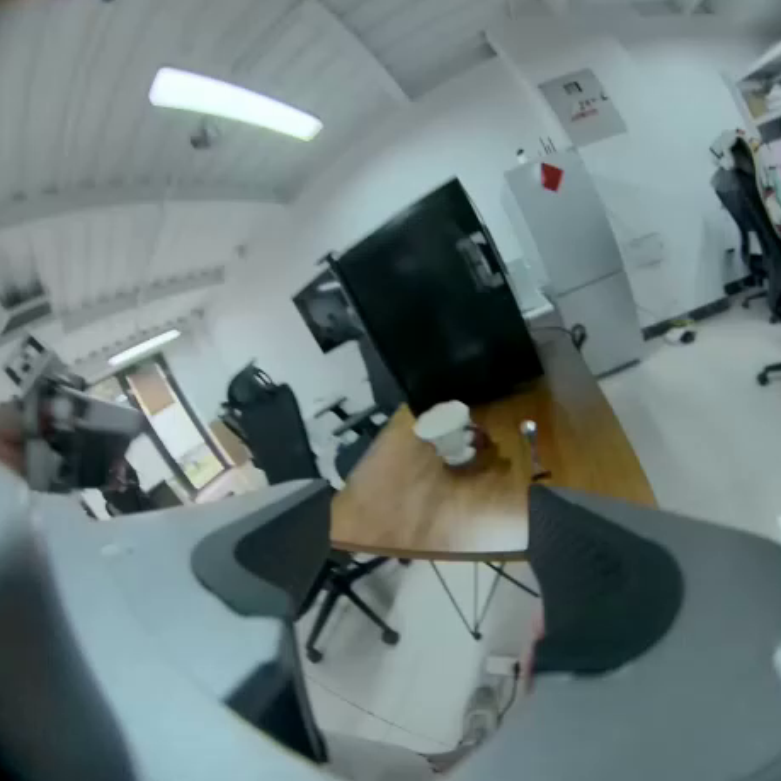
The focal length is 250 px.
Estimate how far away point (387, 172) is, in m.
2.01
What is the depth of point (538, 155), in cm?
155.8
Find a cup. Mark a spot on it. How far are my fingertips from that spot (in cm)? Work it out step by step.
Where the fingertips would meet: at (409, 485), depth: about 10.7 cm
Cup: at (431, 424), depth: about 50.5 cm
Ahead = object depth - fingertip depth = 50.5 - 10.7 = 39.8 cm
Right of the fingertips: about 1.8 cm
Down from the fingertips: about 6.7 cm
Straight-line distance = sqrt(ahead^2 + right^2 + down^2) = sqrt(39.8^2 + 1.8^2 + 6.7^2) = 40.4 cm
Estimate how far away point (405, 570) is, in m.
1.03
